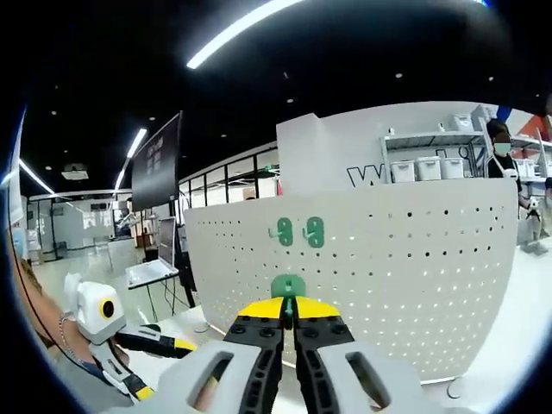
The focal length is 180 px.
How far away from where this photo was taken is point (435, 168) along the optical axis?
147.4 cm

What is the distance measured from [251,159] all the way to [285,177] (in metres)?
1.59

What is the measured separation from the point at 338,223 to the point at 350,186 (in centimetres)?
251.1

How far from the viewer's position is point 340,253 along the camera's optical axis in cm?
23.8

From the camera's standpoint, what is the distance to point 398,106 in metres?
2.02

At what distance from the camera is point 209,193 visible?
16.555 ft

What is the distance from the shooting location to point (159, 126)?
2.45 meters

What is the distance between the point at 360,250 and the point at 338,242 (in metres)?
0.03

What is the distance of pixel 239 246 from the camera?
1.127 ft

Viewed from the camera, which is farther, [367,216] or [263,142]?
[263,142]

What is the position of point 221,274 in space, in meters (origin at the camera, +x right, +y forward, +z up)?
(-0.151, 0.389, -0.146)

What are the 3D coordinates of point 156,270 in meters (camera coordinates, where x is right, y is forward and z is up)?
(-0.628, 0.690, -0.284)

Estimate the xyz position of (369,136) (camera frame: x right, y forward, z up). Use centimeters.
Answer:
(123.3, 233.3, 111.1)

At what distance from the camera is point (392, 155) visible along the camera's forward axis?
7.130ft

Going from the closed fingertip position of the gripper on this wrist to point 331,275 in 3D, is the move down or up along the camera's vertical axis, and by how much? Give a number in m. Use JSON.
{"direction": "down", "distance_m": 0.037}

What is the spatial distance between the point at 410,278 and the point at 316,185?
2594 millimetres

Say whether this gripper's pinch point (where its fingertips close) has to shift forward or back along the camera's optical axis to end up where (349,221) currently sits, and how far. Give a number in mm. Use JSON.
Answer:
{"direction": "forward", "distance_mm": 101}

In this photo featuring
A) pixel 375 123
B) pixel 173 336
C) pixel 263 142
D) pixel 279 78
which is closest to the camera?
pixel 173 336

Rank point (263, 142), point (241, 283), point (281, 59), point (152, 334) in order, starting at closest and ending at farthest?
point (152, 334) → point (241, 283) → point (281, 59) → point (263, 142)

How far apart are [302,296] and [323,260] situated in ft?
0.47

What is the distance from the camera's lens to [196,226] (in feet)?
1.41

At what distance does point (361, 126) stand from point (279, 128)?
141.8 cm

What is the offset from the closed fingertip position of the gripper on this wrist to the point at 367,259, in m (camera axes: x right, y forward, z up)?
(0.097, 0.090, -0.007)

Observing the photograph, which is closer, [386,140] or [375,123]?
[386,140]

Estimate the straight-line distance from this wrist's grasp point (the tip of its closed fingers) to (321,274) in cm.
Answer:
14.0

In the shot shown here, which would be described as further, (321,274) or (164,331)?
(164,331)

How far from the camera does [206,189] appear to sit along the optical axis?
16.572 feet
